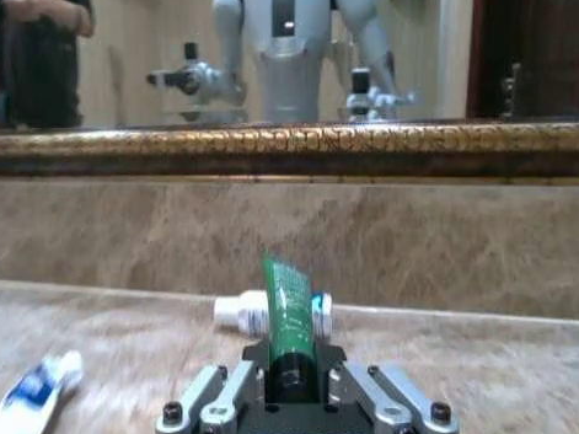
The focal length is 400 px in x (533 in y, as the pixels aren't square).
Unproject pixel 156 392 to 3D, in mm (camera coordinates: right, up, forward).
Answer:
(-134, -133, 391)

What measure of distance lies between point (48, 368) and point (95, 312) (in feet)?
0.55

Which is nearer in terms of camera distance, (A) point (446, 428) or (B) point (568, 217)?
(A) point (446, 428)

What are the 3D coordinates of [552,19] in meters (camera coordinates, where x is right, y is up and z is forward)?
(0.768, 0.434, 1.203)

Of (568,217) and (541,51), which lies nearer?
(568,217)

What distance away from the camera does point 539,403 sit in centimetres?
37.1

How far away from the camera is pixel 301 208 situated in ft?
1.70

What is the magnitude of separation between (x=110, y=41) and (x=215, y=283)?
7.489ft

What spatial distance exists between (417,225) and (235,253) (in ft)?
0.78

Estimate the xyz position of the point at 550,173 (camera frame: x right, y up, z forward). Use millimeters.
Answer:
(296, 36, 466)

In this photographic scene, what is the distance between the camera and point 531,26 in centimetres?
132.3

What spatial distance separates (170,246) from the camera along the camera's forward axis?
55.6 centimetres

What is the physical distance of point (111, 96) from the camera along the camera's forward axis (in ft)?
7.83

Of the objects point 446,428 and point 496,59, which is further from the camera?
point 496,59

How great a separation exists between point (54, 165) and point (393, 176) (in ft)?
1.54

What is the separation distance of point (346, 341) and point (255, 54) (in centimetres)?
101.2

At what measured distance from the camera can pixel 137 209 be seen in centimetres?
55.5

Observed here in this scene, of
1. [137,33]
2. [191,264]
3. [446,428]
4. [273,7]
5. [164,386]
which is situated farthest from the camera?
[137,33]

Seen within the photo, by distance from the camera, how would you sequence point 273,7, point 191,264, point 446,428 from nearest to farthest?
point 446,428 < point 191,264 < point 273,7

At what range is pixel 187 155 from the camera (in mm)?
522

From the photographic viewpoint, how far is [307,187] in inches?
20.14

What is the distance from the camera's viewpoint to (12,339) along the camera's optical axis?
18.79 inches

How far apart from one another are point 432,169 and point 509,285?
144 mm
